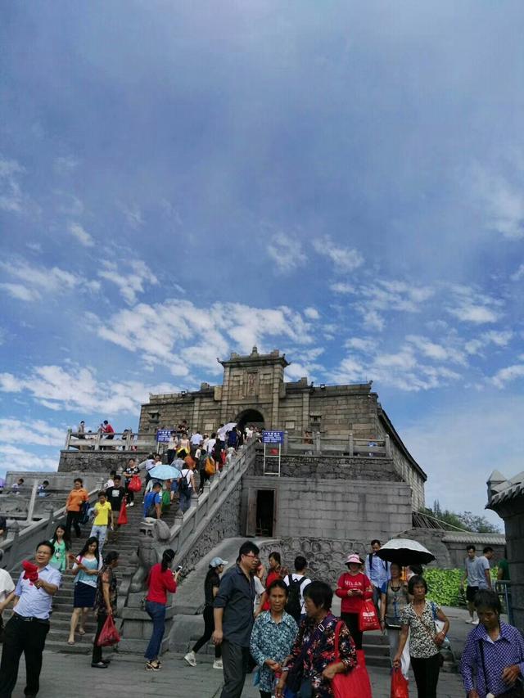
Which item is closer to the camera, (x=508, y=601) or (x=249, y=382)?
(x=508, y=601)

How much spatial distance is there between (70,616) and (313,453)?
39.2 feet

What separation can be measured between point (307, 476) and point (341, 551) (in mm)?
3423

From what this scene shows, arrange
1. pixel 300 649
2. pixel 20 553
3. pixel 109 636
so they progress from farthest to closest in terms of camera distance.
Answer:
pixel 20 553 > pixel 109 636 > pixel 300 649

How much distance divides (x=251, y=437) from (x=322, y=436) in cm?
383

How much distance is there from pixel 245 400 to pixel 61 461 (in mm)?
9749

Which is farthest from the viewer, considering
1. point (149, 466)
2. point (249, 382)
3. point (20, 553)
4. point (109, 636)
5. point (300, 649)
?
point (249, 382)

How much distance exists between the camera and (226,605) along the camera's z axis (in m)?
4.17

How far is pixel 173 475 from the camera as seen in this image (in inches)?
490

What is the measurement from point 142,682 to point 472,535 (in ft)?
40.4

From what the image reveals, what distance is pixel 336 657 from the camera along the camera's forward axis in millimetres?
3252

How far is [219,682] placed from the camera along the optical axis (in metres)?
6.21

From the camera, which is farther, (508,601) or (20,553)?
(20,553)

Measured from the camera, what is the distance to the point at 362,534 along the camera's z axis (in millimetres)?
16484

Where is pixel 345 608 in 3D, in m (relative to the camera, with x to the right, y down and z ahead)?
(1.01, 3.17, 6.35)

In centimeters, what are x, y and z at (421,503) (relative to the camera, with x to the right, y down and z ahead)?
(1213, 1179, 3962)

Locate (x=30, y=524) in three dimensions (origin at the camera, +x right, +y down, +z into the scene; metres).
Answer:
(-5.23, 3.96, 11.76)

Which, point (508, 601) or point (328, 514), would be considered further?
point (328, 514)

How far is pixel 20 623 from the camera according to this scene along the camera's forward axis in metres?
4.89

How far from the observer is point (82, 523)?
1241 centimetres

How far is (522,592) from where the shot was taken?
6277mm

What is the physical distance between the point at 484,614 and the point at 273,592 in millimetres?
1491

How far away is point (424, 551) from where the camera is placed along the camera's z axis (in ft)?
22.9
